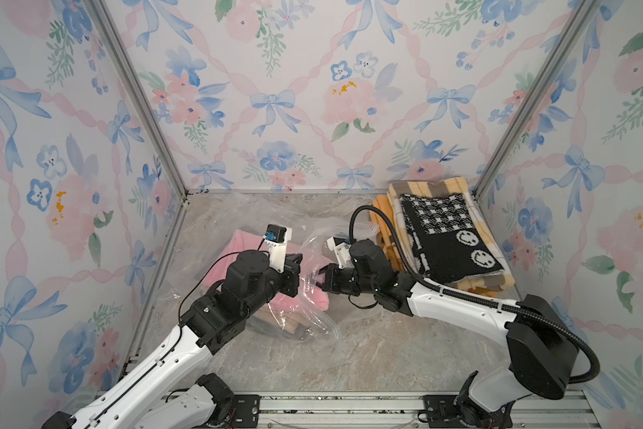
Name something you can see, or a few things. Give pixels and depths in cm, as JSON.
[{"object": "black white knit blanket", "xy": [419, 210], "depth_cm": 100.9}, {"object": "aluminium front base rail", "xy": [304, 414], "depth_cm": 76.7}]
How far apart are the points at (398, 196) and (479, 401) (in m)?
0.64
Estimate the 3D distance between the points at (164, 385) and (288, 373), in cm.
43.1
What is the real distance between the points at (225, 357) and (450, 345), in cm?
62.4
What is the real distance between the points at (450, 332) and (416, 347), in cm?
11.4
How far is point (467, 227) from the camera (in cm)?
96.5
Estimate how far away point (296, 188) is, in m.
1.27
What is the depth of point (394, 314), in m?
0.92
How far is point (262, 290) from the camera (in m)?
0.55
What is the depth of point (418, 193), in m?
1.10
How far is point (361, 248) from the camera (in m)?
0.66
